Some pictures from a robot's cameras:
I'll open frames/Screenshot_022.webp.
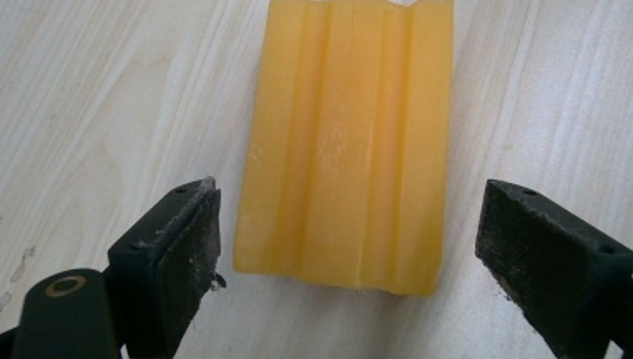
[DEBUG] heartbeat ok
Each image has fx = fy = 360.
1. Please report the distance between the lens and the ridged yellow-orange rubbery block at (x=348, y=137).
about 126 millimetres
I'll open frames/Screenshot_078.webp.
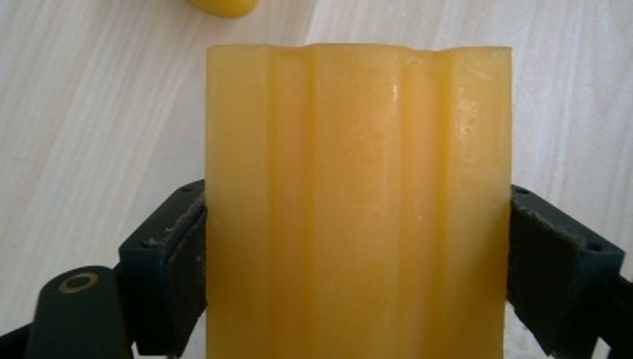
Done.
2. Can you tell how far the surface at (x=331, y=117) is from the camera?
about 72 millimetres
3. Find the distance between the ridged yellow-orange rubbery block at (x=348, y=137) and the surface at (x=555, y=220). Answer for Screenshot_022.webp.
about 69 millimetres
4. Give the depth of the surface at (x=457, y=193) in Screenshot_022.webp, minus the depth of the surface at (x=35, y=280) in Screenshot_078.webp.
-25 millimetres
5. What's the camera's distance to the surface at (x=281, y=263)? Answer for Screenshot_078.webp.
about 78 millimetres
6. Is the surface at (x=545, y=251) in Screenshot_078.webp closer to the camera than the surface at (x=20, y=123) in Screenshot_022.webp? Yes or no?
yes
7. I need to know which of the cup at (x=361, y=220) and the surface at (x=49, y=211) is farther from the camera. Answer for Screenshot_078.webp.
the surface at (x=49, y=211)
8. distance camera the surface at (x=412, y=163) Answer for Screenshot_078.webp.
about 75 millimetres
